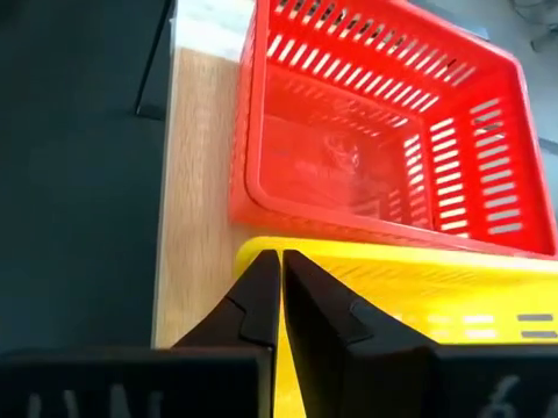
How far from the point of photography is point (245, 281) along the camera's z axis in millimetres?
84

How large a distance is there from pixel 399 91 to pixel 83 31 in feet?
0.87

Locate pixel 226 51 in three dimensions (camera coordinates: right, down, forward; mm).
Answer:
(-28, -82, 195)

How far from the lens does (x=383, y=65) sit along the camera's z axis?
21.3 cm

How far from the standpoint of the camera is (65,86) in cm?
29.1

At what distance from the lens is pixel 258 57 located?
146 millimetres

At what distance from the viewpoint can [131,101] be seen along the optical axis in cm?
31.5

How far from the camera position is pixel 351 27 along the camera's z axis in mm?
189

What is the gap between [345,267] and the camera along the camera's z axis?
0.426 ft

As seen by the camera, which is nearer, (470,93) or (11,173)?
(470,93)

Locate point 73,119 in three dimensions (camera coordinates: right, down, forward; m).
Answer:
(-0.162, -0.071, 0.288)

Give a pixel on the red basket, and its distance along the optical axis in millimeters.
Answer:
[381,139], 234 millimeters

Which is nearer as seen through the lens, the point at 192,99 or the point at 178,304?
the point at 178,304

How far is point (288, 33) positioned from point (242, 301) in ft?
0.52

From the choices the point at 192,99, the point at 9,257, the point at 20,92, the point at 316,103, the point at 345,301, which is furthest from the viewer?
the point at 20,92

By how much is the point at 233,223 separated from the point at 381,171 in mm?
105

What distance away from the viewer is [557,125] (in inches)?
85.89

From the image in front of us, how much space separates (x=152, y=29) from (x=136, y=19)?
0.02 meters
